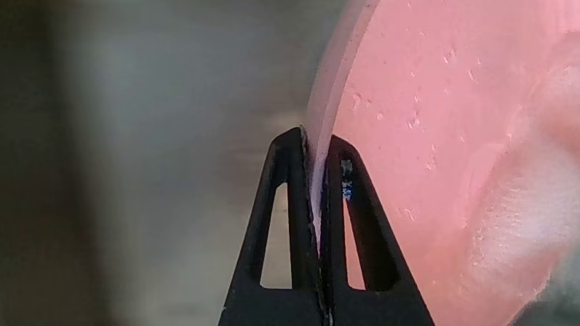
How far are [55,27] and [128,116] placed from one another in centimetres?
7.6

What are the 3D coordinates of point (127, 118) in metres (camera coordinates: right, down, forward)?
(-0.117, -0.032, 0.333)

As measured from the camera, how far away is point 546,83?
220 millimetres

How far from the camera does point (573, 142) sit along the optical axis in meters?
0.224

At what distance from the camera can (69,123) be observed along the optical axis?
31.0 cm

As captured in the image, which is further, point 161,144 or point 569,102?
point 161,144

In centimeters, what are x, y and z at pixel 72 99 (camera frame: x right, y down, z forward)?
(-14.9, -4.4, 31.3)

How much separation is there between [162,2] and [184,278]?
0.679 feet

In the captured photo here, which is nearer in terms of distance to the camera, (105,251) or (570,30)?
(570,30)

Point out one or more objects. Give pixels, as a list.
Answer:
- plate (448, 118)

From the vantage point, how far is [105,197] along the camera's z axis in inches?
13.05

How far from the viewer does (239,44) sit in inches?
13.84

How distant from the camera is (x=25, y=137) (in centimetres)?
24.9

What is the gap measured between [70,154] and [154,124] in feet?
0.203

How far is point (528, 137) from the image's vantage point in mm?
223

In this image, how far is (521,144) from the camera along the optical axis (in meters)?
0.223

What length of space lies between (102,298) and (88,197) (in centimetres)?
7.2

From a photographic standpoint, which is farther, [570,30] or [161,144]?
[161,144]
